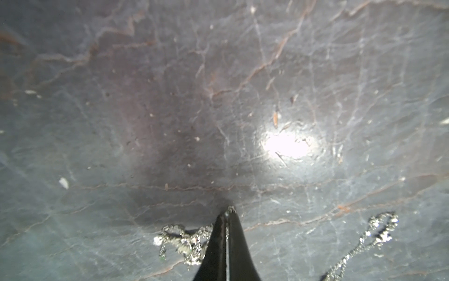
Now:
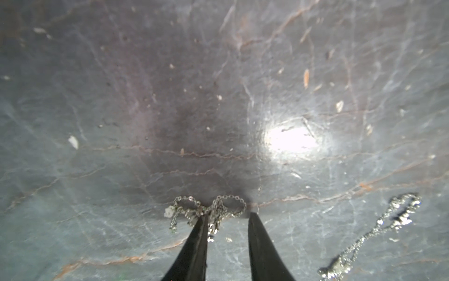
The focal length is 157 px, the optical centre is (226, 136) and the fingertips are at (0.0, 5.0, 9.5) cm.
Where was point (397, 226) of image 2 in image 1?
[379, 243]
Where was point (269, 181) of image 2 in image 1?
[251, 208]
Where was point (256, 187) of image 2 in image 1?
[239, 214]
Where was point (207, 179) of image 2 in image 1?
[192, 209]
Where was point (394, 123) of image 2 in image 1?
[361, 152]
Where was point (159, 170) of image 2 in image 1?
[145, 204]
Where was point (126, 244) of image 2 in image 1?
[118, 272]
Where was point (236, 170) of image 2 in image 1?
[218, 200]
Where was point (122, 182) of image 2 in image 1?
[111, 215]
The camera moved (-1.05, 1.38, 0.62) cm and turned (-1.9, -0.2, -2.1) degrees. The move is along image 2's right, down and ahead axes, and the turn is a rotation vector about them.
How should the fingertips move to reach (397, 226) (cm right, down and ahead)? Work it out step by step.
Same point in image 1: (379, 243)
Lens distortion: small
With the camera's turn undone = (379, 243) rotated by (1.9, 0.2, 2.1) degrees = (373, 241)
Parallax in x = 373 - 397 = -24 px
Pixels from centre = 373 - 226 = 147 px
Depth = (focal length * move right - pixels from centre * move ahead) / parallax = (157 * (-1.05) - 147 * 0.62) / (-24) = (-164.85 - 91.14) / (-24) = -255.99 / (-24) = 10.7 cm
Right of the camera: about 11.7 cm
Down from the camera: about 5.8 cm
Offset = (right, down, depth) - fingertips = (11.7, 5.8, 10.7) - (0.0, 5.0, 9.5) = (11.7, 0.8, 1.2) cm
Between the fingers? no
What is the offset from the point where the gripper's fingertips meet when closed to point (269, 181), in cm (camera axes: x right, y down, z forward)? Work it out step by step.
Same point in image 1: (251, 208)
Lens distortion: small, but non-square pixels can throw off triangulation
Depth by eye: about 8.8 cm
Right of the camera = (x - centre x) * depth / focal length = (269 - 226) * 8.8 / 157 = 2.4 cm
Down from the camera = (y - centre y) * depth / focal length = (181 - 136) * 8.8 / 157 = 2.5 cm
Offset = (right, down, depth) - fingertips = (2.4, 2.5, 8.8) - (0.0, 5.0, 9.5) = (2.4, -2.5, -0.7) cm
Between the fingers? no
